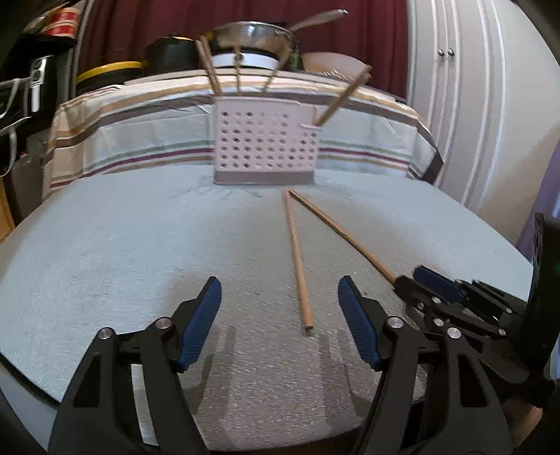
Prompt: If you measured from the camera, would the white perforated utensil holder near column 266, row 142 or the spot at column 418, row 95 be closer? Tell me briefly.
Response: Closer: the white perforated utensil holder near column 266, row 142

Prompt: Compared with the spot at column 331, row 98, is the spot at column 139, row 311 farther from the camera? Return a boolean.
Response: False

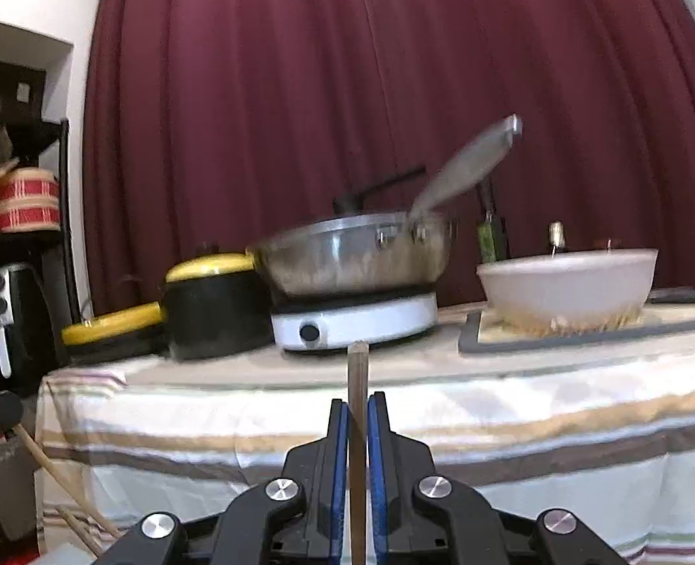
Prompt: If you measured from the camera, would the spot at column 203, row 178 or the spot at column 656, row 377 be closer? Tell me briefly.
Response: Closer: the spot at column 656, row 377

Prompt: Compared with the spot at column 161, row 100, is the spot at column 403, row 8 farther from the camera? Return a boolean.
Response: False

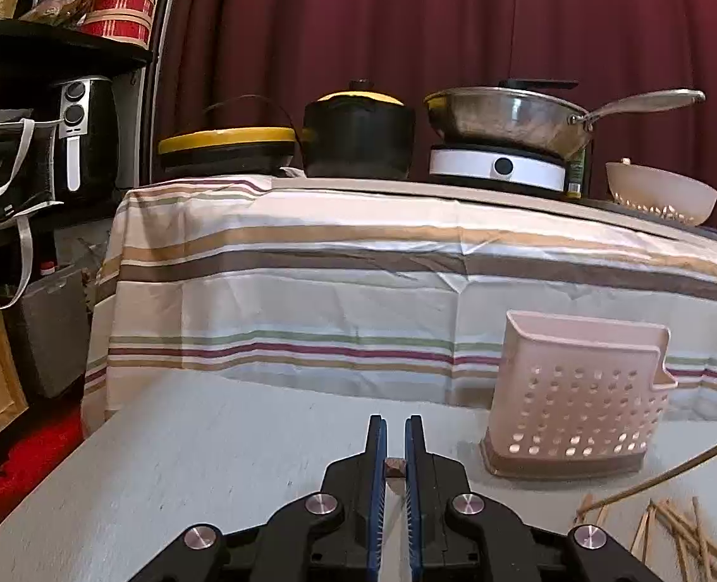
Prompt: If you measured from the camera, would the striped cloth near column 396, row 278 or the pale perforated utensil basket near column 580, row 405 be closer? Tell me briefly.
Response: Closer: the pale perforated utensil basket

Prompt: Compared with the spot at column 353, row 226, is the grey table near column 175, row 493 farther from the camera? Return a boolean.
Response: False

